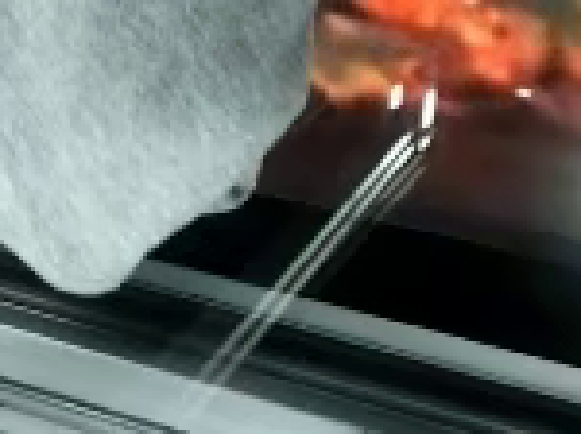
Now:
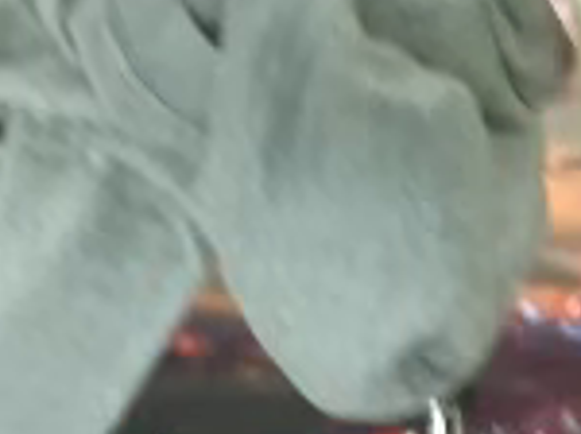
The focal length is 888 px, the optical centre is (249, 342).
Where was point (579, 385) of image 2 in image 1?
out of view
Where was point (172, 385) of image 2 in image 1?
out of view
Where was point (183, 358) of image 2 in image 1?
out of view
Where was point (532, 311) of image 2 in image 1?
out of view
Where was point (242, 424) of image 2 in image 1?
out of view
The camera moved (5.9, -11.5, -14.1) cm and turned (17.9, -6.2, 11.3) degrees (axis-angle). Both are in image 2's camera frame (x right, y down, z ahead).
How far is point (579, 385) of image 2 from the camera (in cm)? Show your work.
Match in image 1: out of view, so can't triangulate
Depth by eye ≈ 31.1 cm
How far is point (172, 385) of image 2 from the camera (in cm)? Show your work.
Match in image 1: out of view, so can't triangulate
Depth by eye ≈ 36.8 cm
